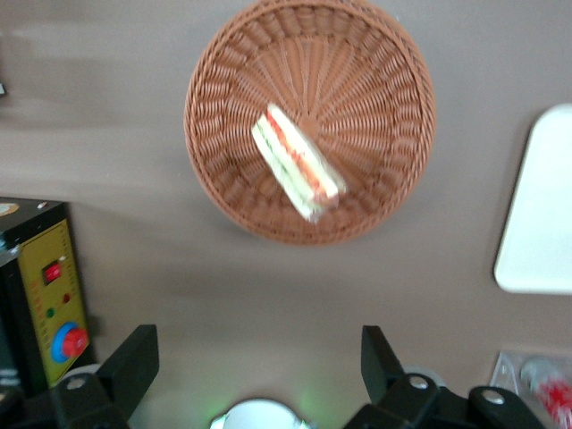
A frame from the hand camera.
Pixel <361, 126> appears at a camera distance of 0.44 m.
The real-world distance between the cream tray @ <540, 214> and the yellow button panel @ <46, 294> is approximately 0.70 m.
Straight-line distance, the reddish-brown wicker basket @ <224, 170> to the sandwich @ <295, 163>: 0.12 m.
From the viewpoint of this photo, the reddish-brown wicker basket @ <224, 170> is 0.46 m away.
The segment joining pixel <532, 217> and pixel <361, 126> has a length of 0.28 m.
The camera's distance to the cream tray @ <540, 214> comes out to 0.49 m.
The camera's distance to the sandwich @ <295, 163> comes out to 0.39 m.
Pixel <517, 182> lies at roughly 0.47 m from the camera.
